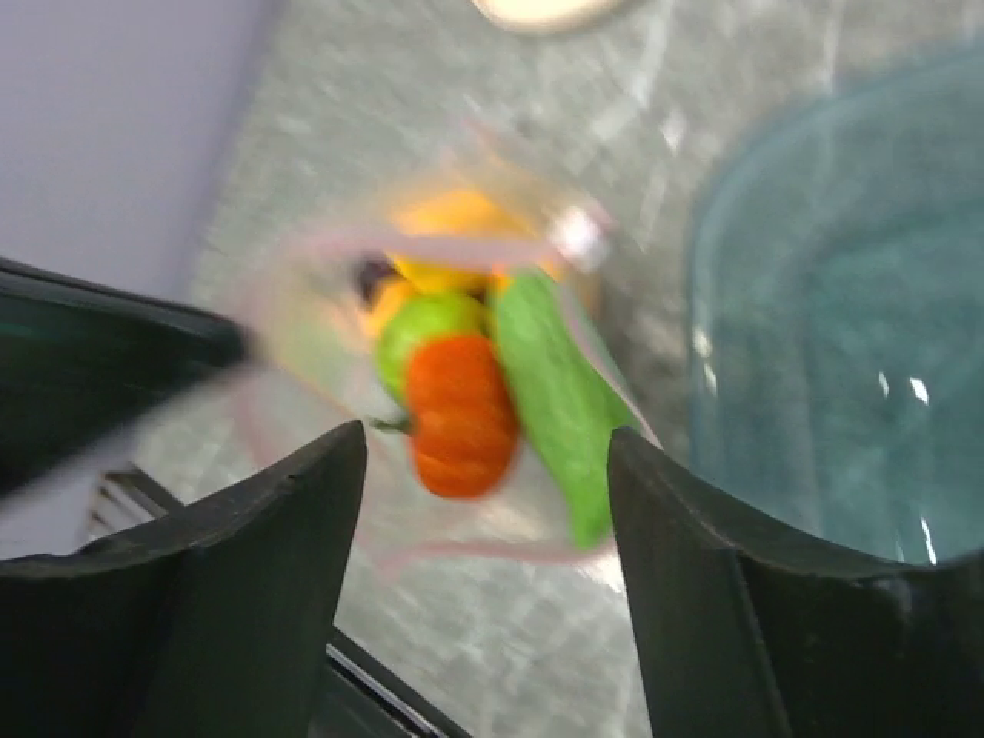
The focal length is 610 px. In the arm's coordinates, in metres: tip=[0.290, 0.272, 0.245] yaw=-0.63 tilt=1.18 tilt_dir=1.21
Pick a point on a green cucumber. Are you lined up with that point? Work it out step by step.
Green cucumber: at (569, 411)
Going straight down, the gripper lands at: (723, 477)
Error right in the image ≈ -0.027 m
Error up in the image ≈ 0.022 m
Image right, in the arm's axes = (cos(yaw), sin(yaw)) = (cos(-0.63), sin(-0.63)) = (0.808, -0.589)
Image up, in the arm's axes = (-sin(yaw), cos(yaw)) = (0.589, 0.808)
Move = error right × image right + error up × image up = -0.027 × (0.808, -0.589) + 0.022 × (0.589, 0.808) = (-0.009, 0.034) m
New position = tip + move = (0.290, 0.272) + (-0.009, 0.034) = (0.281, 0.306) m
Length of the move = √((-0.009)² + 0.034²) = 0.035 m
Lined up (within 0.02 m)? 0.035 ≥ 0.02, so no
